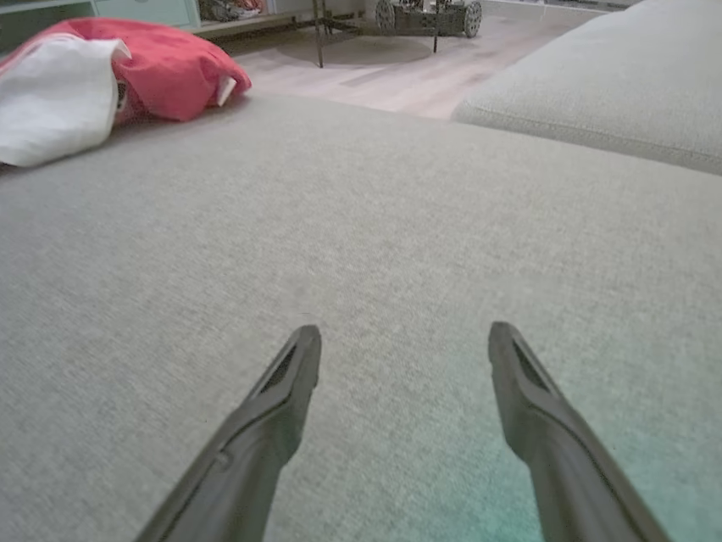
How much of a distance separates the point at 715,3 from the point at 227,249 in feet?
6.588

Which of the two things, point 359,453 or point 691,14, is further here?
point 691,14

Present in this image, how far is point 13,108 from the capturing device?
12.42 inches

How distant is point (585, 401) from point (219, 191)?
0.723ft

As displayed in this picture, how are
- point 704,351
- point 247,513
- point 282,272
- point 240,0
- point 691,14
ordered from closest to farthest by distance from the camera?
point 247,513, point 704,351, point 282,272, point 691,14, point 240,0

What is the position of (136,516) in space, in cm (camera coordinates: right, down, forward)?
(-6.4, 6.9, 11.7)

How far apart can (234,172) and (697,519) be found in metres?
0.278

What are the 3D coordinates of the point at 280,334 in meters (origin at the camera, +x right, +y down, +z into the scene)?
(-0.030, 0.024, 0.161)

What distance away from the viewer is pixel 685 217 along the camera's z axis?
21.0cm

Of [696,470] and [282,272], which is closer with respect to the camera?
[696,470]

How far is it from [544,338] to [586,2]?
164.78 inches

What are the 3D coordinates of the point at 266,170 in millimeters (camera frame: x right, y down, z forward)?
(-60, -64, 277)

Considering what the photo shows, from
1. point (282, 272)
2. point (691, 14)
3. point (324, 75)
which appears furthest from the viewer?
point (324, 75)

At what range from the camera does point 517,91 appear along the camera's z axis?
21.16 inches

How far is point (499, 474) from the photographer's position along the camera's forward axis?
0.112 meters

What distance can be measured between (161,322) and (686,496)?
18.7 centimetres

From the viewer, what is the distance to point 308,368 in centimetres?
9.5

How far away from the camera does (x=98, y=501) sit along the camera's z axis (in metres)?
0.122

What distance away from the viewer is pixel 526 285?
17.0 cm

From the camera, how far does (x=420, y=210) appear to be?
22.4cm

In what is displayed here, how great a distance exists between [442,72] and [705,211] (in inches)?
83.45

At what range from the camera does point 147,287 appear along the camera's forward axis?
19.1 centimetres

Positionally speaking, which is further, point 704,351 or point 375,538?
point 704,351
